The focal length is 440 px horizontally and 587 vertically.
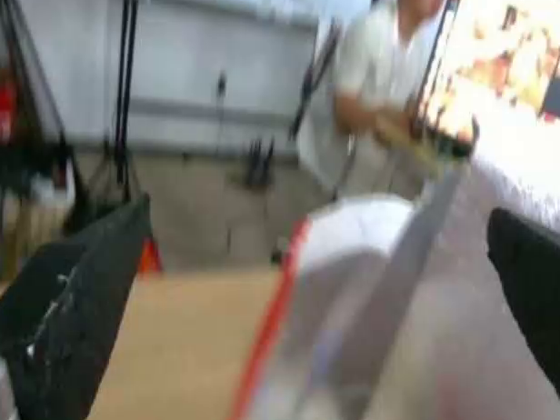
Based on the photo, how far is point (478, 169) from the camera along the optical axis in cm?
32.9

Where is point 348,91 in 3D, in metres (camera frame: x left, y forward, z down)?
(-0.292, 1.897, -0.379)

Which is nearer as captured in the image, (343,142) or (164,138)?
(343,142)

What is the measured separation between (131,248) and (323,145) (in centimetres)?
196.7

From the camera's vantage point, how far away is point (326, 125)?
203.2 cm

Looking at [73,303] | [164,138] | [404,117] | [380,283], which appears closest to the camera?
[73,303]

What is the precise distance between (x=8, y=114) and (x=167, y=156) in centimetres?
92.3

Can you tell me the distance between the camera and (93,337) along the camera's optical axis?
0.10 metres

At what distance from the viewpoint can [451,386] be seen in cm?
37.7

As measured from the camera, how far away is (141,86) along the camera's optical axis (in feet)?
8.88

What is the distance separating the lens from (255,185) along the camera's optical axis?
2977mm

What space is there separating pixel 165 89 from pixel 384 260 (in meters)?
2.65

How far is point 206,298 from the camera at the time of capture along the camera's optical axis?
643mm

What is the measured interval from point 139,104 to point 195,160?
46.4 centimetres

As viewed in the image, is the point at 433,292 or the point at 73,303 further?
the point at 433,292

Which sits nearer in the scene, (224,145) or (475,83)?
(475,83)

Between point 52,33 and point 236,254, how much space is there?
1.34 m

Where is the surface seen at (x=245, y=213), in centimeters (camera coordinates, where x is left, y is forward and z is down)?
(20.8, 263.8, 1.5)

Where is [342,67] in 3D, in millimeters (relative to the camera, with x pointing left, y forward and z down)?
(-271, 1941, -465)

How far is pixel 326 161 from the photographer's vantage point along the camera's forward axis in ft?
6.71

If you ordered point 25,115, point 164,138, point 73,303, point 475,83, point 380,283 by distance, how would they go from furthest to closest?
point 164,138 → point 25,115 → point 475,83 → point 380,283 → point 73,303

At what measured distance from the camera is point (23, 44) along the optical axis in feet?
7.56

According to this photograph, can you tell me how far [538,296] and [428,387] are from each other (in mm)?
313
